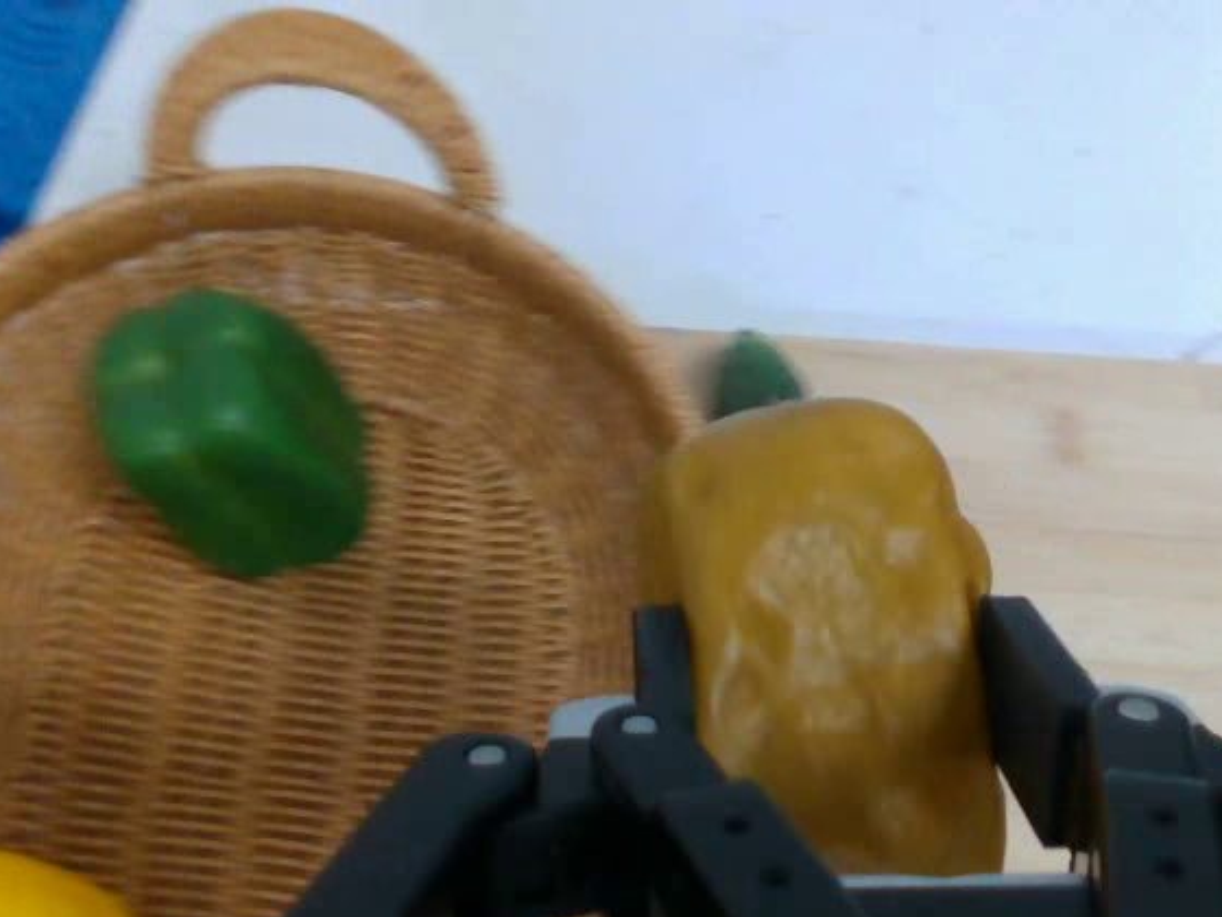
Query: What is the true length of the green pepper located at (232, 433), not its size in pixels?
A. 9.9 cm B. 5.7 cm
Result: A
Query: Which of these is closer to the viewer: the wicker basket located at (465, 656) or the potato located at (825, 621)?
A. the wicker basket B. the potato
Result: B
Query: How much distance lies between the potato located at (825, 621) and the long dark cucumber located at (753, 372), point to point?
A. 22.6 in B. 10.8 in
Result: B
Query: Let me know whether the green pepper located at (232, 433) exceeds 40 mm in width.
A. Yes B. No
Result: A
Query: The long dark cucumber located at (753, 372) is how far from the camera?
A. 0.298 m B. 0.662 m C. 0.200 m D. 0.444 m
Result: D
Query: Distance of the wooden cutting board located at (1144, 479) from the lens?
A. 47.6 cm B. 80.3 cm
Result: A
